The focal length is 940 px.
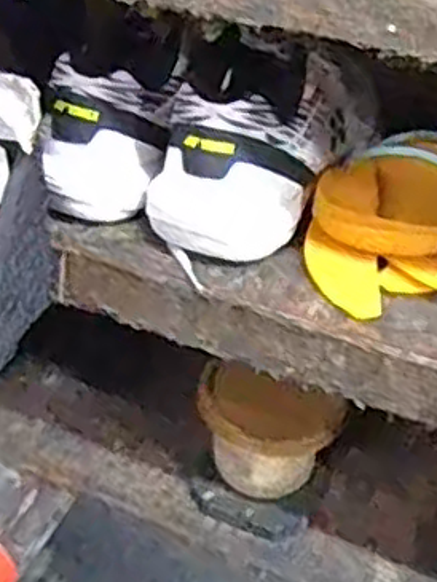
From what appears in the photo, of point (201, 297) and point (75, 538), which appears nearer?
point (201, 297)

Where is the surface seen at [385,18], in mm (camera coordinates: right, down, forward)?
(70, -116, 398)

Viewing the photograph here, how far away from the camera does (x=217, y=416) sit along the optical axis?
0.641 metres

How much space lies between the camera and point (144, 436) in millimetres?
706

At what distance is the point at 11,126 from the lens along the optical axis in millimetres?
480

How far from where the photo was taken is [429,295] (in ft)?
1.744

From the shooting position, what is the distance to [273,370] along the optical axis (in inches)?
20.87

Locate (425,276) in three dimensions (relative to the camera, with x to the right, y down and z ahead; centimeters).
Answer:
(11.3, -0.9, 53.2)

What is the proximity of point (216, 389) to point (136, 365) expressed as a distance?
5.72 inches

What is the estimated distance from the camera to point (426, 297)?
53.1 cm

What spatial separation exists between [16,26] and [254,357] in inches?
9.46

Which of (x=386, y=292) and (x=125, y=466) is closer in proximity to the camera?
(x=386, y=292)

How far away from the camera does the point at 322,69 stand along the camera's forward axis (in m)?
0.579

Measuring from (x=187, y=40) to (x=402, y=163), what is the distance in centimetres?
15.8

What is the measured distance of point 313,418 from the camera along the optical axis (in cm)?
61.8

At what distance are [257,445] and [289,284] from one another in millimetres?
144

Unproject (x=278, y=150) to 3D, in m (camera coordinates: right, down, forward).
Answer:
(0.032, -0.077, 0.512)

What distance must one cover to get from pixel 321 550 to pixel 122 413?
0.175m

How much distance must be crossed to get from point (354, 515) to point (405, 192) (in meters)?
0.242

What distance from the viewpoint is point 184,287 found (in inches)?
20.66

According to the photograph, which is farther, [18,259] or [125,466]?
[125,466]
